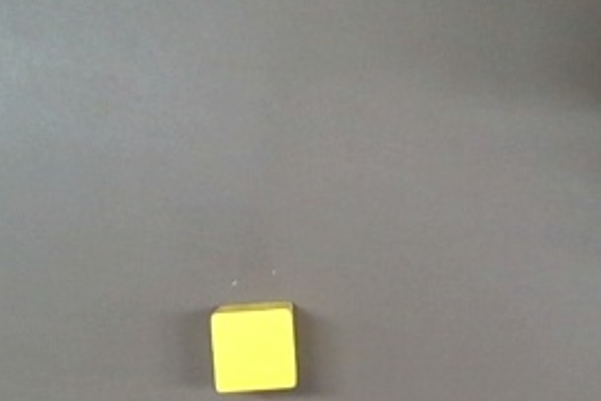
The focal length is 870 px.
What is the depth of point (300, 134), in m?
0.574
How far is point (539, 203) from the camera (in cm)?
57.9
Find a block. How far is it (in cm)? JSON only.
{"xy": [253, 348], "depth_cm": 53.5}
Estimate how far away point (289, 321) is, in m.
0.534
